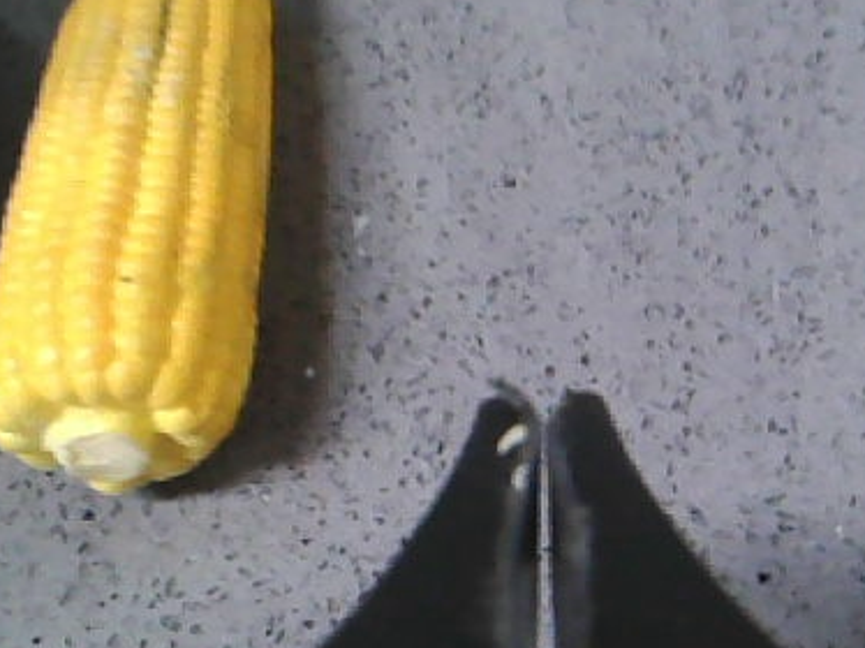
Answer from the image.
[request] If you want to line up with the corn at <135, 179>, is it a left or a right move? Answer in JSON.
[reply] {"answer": "left"}
